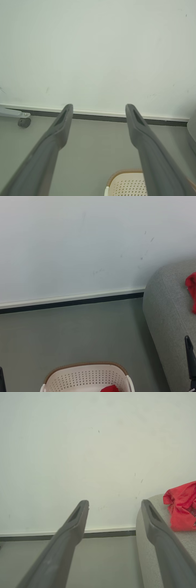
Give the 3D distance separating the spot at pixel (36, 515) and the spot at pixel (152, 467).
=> Approximately 69.8 cm.
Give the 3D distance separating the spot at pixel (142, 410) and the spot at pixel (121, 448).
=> Approximately 17.1 cm.
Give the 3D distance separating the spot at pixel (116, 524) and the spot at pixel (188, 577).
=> Approximately 72.9 cm.
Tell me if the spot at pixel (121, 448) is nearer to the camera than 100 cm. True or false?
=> True.
